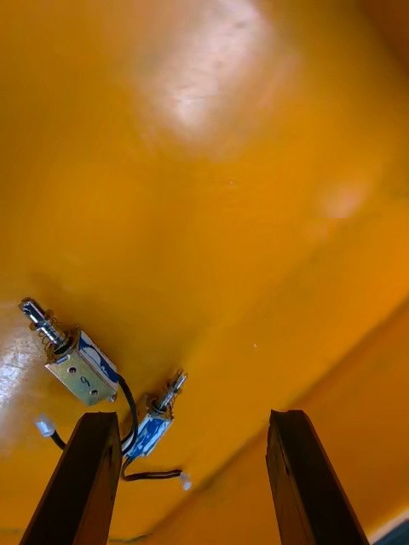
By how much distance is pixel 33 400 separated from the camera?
15.0 centimetres

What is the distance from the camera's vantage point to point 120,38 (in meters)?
0.092

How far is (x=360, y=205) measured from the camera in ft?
0.455

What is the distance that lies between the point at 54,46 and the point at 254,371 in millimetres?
160

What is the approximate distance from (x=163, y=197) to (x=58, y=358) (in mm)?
71

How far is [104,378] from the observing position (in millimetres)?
134

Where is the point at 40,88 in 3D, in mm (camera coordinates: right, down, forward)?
(-44, -50, 94)

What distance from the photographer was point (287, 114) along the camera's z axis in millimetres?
113

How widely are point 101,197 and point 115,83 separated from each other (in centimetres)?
3.5

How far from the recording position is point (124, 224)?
0.119m

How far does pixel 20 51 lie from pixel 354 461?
218 millimetres

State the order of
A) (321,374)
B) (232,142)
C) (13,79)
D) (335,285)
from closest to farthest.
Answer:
1. (13,79)
2. (232,142)
3. (335,285)
4. (321,374)

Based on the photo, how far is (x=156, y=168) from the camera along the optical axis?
4.42 inches

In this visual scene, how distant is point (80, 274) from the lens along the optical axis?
12.5cm

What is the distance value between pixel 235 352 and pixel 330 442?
0.076 metres

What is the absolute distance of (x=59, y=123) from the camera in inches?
3.91

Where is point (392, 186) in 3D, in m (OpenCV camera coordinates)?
(0.081, -0.032, 0.138)

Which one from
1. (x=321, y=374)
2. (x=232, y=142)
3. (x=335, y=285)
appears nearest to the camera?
(x=232, y=142)

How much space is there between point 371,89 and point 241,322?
0.344 ft

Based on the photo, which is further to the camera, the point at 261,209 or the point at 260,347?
the point at 260,347

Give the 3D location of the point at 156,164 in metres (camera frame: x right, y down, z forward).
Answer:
(-0.013, -0.033, 0.112)

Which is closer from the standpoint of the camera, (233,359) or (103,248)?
(103,248)

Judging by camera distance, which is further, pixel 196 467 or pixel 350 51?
pixel 196 467
